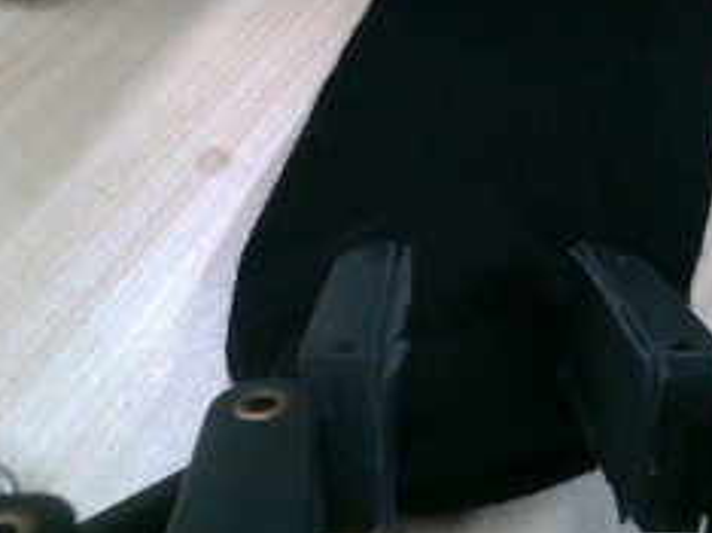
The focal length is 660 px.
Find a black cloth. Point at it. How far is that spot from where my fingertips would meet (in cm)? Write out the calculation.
Where the fingertips would meet: pixel (480, 300), depth ≈ 11.4 cm
Black cloth: pixel (515, 126), depth ≈ 13.2 cm
Ahead = object depth - fingertip depth = 13.2 - 11.4 = 1.8 cm
Right of the fingertips ≈ 0.9 cm
Down from the fingertips ≈ -3.3 cm
Distance = √(ahead² + right² + down²) = √(1.8² + 0.9² + (-3.3)²) = 3.9 cm
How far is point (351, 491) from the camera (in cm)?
6.7
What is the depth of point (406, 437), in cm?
8.5
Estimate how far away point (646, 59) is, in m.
0.150
